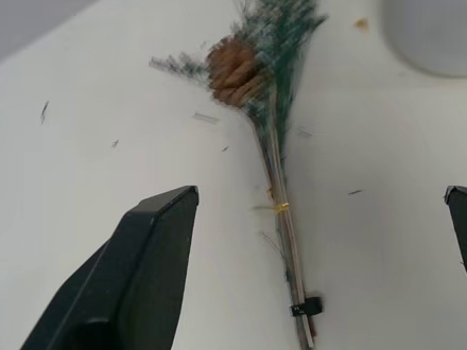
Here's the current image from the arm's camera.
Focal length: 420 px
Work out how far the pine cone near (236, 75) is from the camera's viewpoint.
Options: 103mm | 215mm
215mm
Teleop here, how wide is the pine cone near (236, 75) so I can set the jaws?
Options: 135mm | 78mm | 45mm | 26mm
26mm
